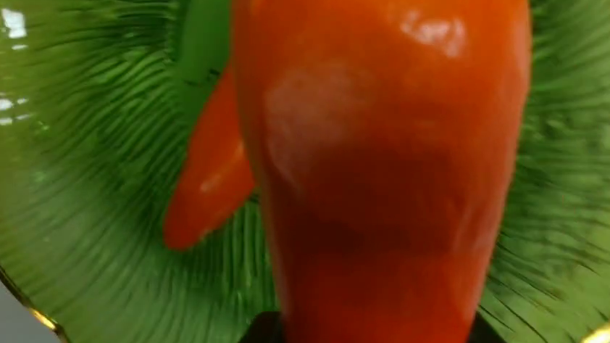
Prompt: How far away does the green plate at (83, 206) sit from the point where this was shot? Reply in plain English.
Response: Maybe 10.2 inches.

Prompt: Camera distance of the point at (485, 327)? Reply in plain English.
Response: Roughly 4.1 inches from the viewpoint.

Prompt: how far away is the point at (104, 300) from the camera in this shot
Reply in plain English.
Response: That's 9.7 inches.

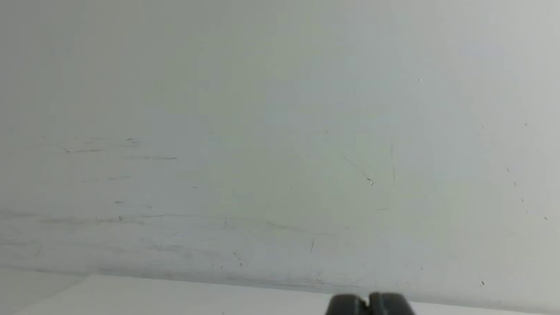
Prompt: How far away does the white wall at (333, 88) sit from the point where this was shot? Reply in plain English.
Response: Maybe 32.6 inches.

Prompt: Camera distance of the point at (94, 36)? Reply in plain English.
Response: Roughly 37.3 inches from the viewpoint.

Prompt: how far away is the point at (499, 280) from the camera in this shot
Reply in plain English.
Response: That's 32.1 inches.

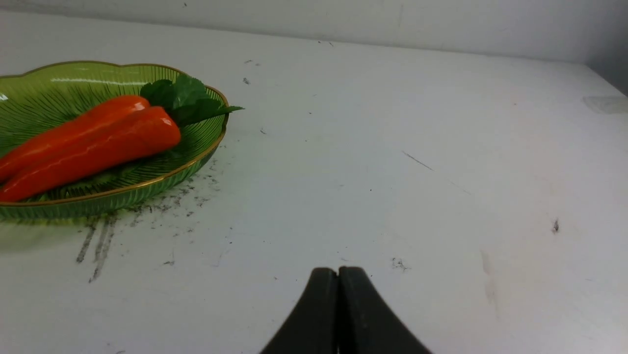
Prompt: How far away does the green plate at (123, 193) sit from the point where this was shot? Reply in plain English.
Response: Maybe 12.4 inches.

Prompt: Camera distance of the point at (147, 133)? Reply in plain English.
Response: Roughly 14.2 inches from the viewpoint.

Prompt: how far away is the point at (516, 144) from the camera in this shot
Reply in plain English.
Response: That's 19.2 inches.

